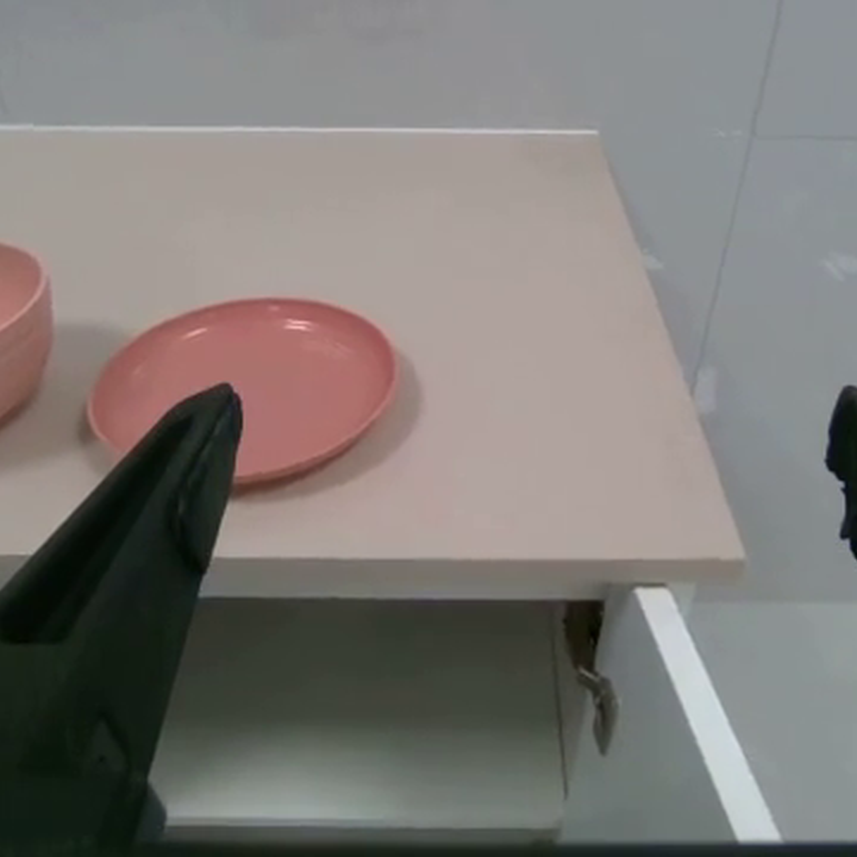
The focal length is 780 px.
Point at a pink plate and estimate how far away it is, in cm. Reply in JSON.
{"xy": [303, 358], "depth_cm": 48.4}
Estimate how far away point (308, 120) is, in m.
0.814
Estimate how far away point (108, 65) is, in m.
0.777
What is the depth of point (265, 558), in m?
0.367
